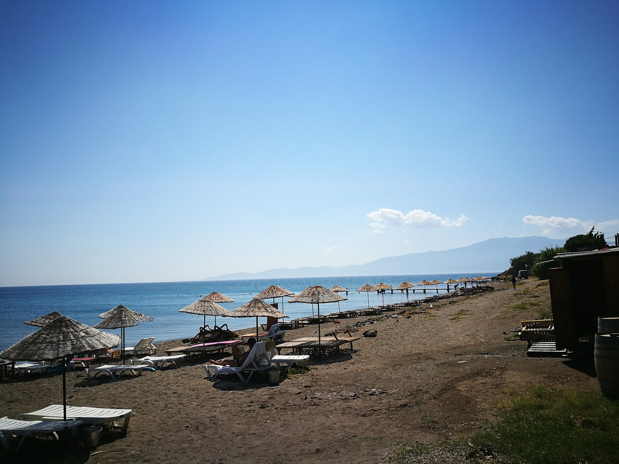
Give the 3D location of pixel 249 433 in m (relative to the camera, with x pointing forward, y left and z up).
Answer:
(6.21, 0.96, -3.24)

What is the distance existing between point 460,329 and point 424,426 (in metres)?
11.5

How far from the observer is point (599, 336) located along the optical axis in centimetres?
561

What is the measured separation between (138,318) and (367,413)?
33.9 ft

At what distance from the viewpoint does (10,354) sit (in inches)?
232

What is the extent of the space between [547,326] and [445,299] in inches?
1241

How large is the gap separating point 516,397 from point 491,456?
6.62 ft

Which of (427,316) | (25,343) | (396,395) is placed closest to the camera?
(25,343)

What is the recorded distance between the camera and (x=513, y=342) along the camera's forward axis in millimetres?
11078

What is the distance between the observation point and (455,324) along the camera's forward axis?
707 inches

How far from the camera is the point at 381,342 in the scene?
1508cm

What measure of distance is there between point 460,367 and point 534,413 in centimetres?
348

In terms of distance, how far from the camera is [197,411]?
7.71 metres

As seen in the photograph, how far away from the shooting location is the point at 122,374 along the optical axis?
12.3m

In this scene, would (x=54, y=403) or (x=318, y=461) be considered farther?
(x=54, y=403)

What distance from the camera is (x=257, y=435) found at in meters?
6.05

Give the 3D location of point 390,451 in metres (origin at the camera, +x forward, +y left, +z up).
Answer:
(4.98, -1.05, -2.82)

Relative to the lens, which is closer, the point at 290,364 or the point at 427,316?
the point at 290,364

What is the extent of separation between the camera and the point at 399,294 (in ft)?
251

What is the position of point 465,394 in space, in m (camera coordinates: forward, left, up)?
(6.76, -2.74, -2.85)

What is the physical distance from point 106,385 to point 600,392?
11.6 meters

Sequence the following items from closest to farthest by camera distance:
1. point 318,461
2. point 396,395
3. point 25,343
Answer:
point 318,461 < point 25,343 < point 396,395

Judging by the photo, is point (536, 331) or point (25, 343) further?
point (536, 331)
